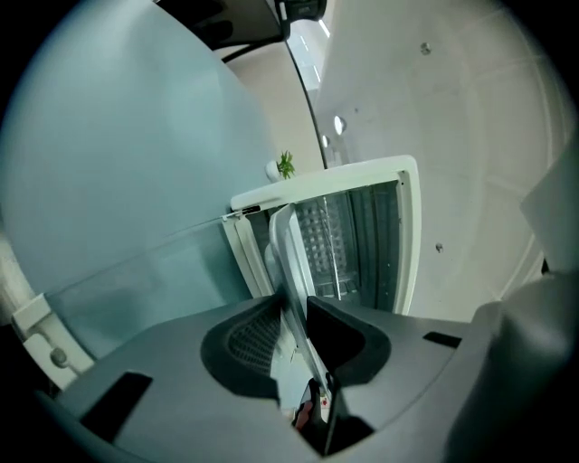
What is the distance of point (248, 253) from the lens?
0.177 m

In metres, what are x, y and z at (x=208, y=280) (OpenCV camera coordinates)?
(-0.090, 0.055, 0.131)

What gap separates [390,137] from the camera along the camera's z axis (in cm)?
260.8

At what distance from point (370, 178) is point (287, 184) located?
3.89 inches

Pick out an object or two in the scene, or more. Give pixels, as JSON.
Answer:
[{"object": "dropped-down glass door", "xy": [154, 272]}]

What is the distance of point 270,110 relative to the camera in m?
0.567

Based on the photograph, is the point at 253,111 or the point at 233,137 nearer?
the point at 233,137

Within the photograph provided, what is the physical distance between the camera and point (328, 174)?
0.146 m

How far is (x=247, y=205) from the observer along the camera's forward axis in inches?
6.69

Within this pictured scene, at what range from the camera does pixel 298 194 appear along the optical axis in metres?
0.158

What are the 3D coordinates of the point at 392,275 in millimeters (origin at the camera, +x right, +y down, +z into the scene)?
(176, 79, 201)

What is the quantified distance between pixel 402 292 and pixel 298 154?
707 millimetres

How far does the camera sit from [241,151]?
28.0cm

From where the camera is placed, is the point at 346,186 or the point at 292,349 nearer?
the point at 346,186

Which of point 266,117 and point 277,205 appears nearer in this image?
point 277,205

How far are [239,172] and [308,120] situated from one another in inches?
22.66

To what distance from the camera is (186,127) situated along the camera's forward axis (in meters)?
0.125

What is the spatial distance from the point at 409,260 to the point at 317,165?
64.4cm
